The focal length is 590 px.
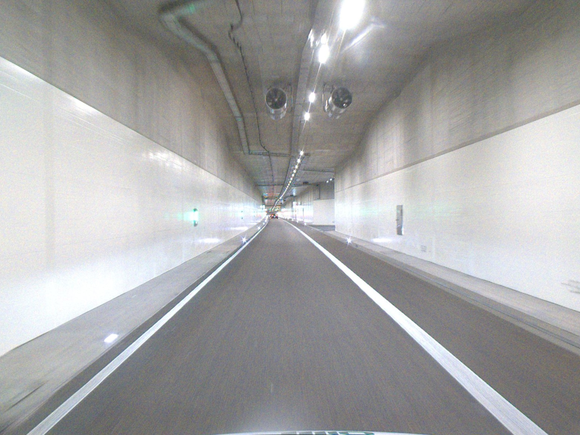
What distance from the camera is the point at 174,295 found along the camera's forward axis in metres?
10.7

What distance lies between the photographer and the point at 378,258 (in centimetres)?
1895

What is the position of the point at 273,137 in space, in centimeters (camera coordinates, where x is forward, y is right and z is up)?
(3192, -89, 417)

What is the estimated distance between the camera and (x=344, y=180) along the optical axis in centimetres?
4143

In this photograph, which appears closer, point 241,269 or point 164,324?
point 164,324

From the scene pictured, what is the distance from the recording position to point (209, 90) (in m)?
22.3

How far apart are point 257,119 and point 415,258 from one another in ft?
43.8

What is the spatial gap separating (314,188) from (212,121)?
5145 centimetres

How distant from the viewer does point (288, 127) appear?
30.2m

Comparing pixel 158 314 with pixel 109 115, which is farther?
pixel 109 115

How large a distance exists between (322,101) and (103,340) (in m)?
19.6

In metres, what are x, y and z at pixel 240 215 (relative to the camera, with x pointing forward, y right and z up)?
(42.88, -3.63, 0.17)

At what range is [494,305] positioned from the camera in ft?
31.2

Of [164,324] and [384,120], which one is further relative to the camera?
[384,120]

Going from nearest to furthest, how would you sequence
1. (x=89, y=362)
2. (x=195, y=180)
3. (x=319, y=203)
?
1. (x=89, y=362)
2. (x=195, y=180)
3. (x=319, y=203)

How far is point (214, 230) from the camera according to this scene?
2541cm

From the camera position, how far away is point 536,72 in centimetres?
1037

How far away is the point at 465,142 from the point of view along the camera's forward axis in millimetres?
14422

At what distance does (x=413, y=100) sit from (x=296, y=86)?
14.6 ft

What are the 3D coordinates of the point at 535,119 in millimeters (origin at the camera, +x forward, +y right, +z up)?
(10441, 4407, 1673)

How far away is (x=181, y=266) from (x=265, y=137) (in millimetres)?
16615

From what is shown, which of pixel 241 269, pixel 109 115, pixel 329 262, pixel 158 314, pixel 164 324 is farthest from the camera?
pixel 329 262

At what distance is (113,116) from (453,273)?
8.43m
